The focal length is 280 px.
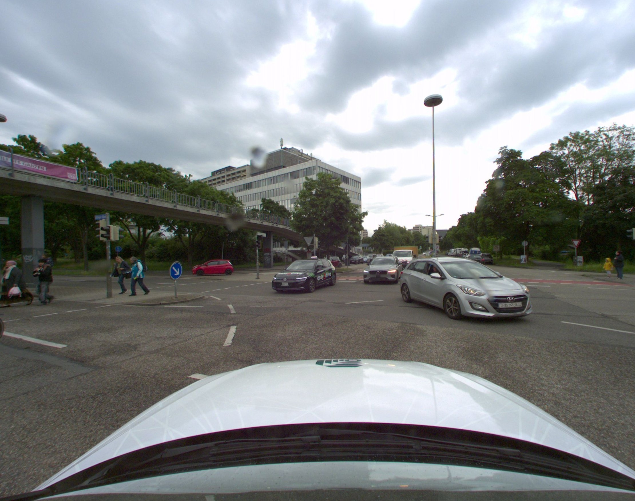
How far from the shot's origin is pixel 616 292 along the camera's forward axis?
9959 millimetres

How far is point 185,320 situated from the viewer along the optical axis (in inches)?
279

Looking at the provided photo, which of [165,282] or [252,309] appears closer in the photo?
[252,309]

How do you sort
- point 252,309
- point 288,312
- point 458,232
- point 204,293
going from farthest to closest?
point 458,232 → point 204,293 → point 252,309 → point 288,312

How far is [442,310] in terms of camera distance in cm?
689

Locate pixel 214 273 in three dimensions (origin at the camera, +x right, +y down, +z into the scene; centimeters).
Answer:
(-896, 200, 2510)

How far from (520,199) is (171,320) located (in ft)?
117

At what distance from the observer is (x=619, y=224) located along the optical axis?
76.0ft

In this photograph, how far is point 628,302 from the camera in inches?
310

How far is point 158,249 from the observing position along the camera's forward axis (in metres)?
49.2

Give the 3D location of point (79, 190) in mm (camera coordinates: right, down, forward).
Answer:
(-13184, -3285, 16395)

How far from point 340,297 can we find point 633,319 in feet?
25.6

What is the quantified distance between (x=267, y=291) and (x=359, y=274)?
10.5 metres

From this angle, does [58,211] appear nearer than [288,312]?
No

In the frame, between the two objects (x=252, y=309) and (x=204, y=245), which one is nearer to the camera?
(x=252, y=309)

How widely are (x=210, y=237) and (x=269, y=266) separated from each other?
424 inches

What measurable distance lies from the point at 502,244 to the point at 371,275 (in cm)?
3755

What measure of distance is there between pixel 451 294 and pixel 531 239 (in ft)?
105

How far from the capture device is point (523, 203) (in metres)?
29.9

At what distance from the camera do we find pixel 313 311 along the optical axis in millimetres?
7716

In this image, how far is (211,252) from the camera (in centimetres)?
4205

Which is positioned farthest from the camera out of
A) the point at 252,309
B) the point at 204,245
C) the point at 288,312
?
the point at 204,245

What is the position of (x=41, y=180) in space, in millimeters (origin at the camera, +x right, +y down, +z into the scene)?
(-13822, -3440, 14916)
